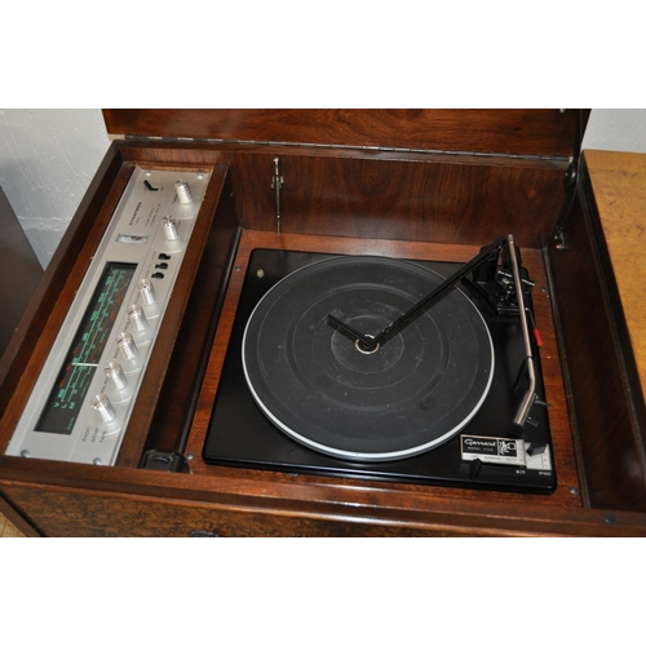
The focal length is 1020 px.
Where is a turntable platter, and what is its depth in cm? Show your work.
Position in the image: (361, 379)
Endpoints: (244, 343), (490, 376)
Size in pixels = √((490 - 244)² + (376 - 343)²) = 248 px
True size ≈ 27.0 cm
Depth = focal length × true size / size in pixels = 1020 × 27.0 / 248 = 111.0 cm
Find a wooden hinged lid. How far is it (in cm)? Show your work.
Position in the image: (367, 128)
Endpoints: (107, 120), (576, 132)
Size in pixels = √((576 - 107)² + (132 - 120)²) = 469 px
True size ≈ 56.0 cm
Depth = focal length × true size / size in pixels = 1020 × 56.0 / 469 = 121.8 cm
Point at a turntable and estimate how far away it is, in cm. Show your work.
Position in the image: (388, 374)
Endpoints: (228, 358), (540, 386)
Size in pixels = √((540 - 228)² + (386 - 358)²) = 313 px
True size ≈ 34.0 cm
Depth = focal length × true size / size in pixels = 1020 × 34.0 / 313 = 110.8 cm
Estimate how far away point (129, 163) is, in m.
1.261
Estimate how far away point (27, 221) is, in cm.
159.6
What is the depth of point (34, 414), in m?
1.017
